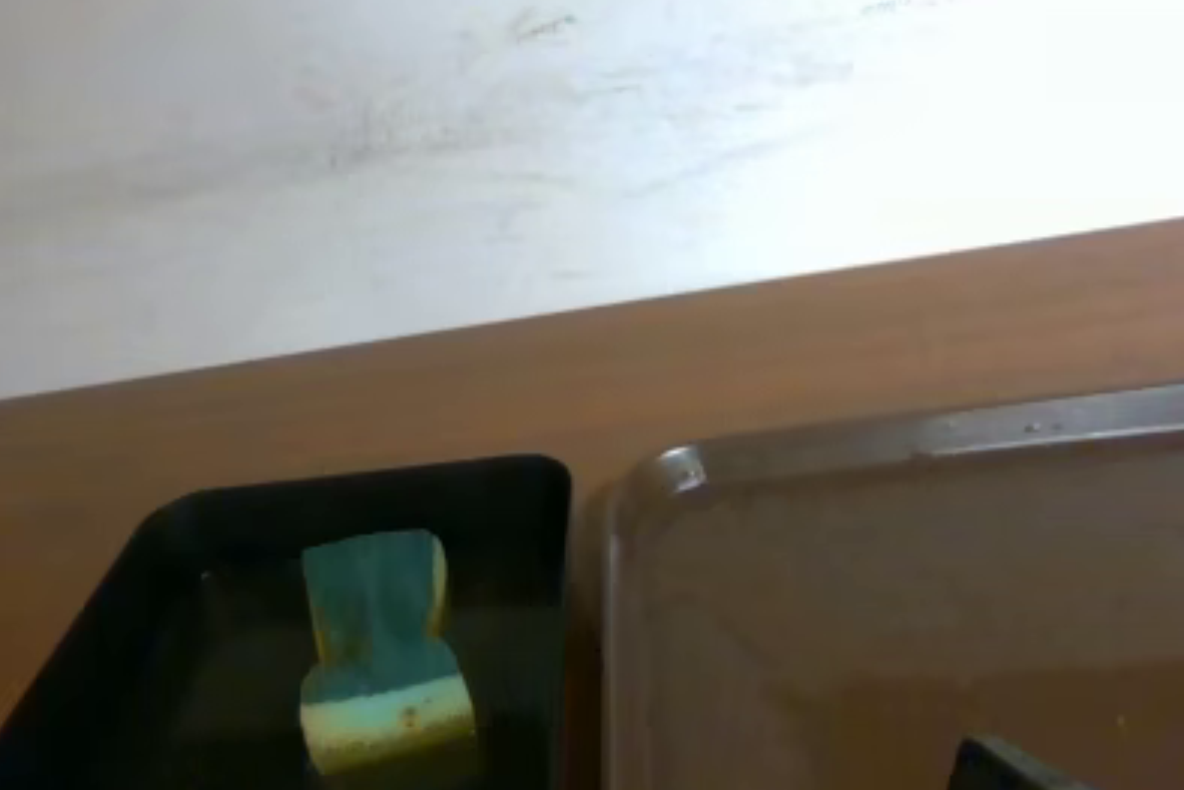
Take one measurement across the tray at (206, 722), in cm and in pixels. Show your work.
Actual size ~ 18.1 cm
Edge pixels: (10, 722), (557, 722)
Apparent size = 557 - 10 = 547 px
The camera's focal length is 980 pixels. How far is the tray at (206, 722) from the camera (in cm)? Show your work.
Depth = focal length * actual size / apparent size = 980 * 18.1 / 547 = 32.4 cm
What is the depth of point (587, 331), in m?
0.592
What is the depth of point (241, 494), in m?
0.421
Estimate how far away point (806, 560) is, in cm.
37.0
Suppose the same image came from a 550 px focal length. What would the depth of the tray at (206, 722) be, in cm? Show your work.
Depth = focal length * actual size / apparent size = 550 * 18.1 / 547 = 18.2 cm
